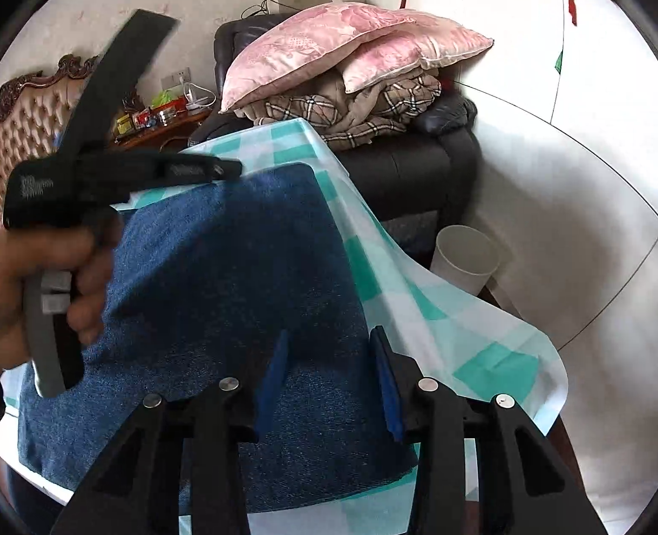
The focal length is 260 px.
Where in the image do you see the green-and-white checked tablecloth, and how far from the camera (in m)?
(455, 330), 0.201 m

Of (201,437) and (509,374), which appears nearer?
(201,437)

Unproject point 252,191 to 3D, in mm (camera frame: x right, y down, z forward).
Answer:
(-57, -56, 184)

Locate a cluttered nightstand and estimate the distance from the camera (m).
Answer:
(158,122), 0.895 m

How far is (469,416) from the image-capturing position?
62 millimetres

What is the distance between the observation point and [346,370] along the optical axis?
4.18 inches

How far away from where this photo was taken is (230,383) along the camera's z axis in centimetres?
7.4

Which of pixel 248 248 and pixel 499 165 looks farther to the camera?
pixel 499 165

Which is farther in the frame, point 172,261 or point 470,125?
point 470,125

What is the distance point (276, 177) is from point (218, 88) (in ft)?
3.758

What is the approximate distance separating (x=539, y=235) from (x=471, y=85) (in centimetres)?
53.9

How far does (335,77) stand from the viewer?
60.2cm

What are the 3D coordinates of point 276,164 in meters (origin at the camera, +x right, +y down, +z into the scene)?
(-0.068, -0.133, 0.316)

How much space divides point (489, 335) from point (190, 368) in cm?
21.9

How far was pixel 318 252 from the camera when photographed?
148mm

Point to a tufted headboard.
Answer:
[27,122]

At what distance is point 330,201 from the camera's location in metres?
0.234

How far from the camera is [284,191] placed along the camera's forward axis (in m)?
0.182

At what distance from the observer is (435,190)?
725mm

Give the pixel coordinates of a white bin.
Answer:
(466, 258)

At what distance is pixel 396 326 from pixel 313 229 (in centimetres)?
7.7

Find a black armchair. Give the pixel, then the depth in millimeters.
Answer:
(413,160), 667 millimeters

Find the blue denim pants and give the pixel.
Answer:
[226,287]
